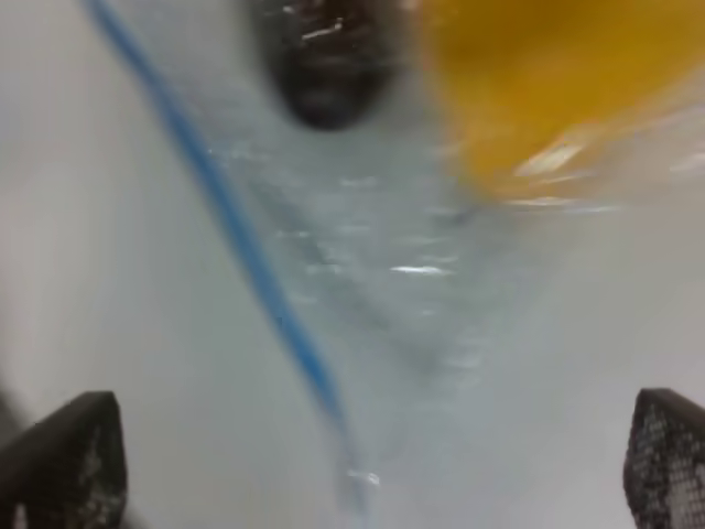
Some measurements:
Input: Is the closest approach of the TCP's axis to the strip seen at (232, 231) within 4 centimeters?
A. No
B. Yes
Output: A
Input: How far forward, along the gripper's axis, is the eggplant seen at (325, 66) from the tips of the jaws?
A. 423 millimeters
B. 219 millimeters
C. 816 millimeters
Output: B
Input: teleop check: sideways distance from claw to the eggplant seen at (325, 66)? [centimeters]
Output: Left by 1.5 centimeters.
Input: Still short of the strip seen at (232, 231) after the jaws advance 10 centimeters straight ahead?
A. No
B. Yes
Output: B
